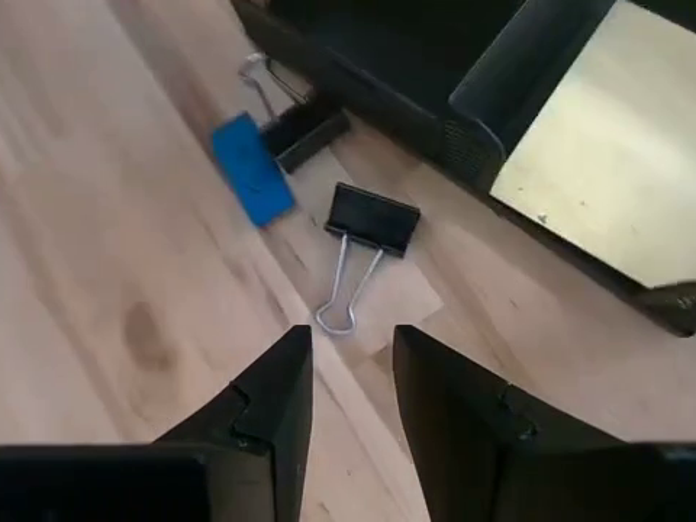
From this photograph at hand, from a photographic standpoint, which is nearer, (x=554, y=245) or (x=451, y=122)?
(x=451, y=122)

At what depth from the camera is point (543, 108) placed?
0.18 m

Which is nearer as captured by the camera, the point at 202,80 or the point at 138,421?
the point at 138,421

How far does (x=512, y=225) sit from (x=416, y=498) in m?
0.10

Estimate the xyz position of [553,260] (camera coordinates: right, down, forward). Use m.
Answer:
(0.074, 0.000, 0.176)

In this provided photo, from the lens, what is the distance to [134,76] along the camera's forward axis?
8.34 inches

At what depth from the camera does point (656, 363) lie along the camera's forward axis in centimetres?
16.5

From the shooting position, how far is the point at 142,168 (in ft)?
0.67

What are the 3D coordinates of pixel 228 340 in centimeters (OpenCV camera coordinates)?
(-4.8, 3.2, 18.6)

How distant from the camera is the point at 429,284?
0.18 m

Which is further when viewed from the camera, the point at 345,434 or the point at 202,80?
the point at 202,80

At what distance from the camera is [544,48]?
172mm

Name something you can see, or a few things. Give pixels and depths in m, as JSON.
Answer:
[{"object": "clip", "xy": [370, 218], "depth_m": 0.176}, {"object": "organizer", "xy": [596, 131], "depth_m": 0.173}]

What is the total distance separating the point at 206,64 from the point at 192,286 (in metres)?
0.10

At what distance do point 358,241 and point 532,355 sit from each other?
7.4 cm

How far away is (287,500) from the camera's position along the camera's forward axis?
68mm

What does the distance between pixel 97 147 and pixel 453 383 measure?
201 millimetres

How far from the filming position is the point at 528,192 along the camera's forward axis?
0.581 ft
